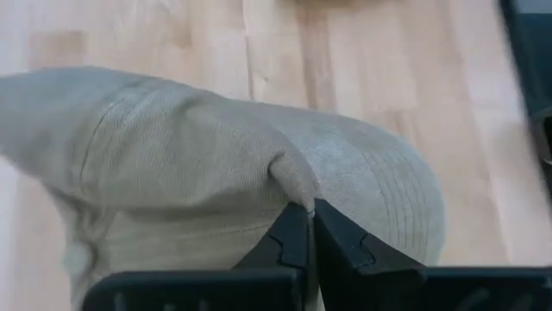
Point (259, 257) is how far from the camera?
6.3 centimeters
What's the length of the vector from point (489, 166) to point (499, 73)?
8.4 centimeters
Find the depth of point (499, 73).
23.9 centimeters
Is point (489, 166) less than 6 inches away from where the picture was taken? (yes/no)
no
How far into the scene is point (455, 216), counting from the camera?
21.4 centimeters
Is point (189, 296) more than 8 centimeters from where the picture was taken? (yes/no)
no
